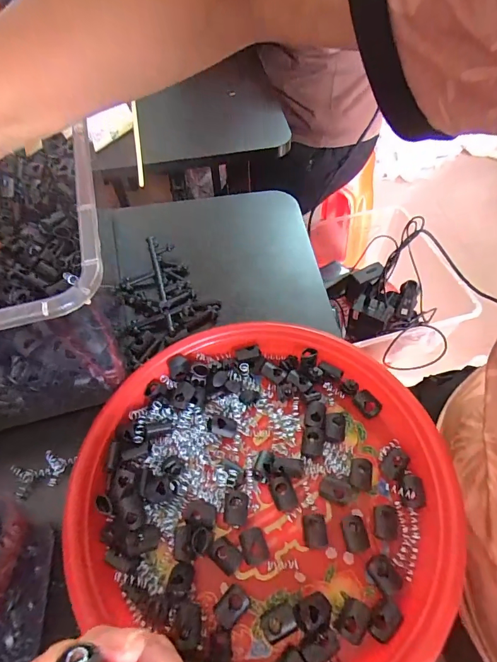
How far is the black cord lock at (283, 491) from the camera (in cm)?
25.9
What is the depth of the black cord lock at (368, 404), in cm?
29.3
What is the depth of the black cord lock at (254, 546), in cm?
24.5
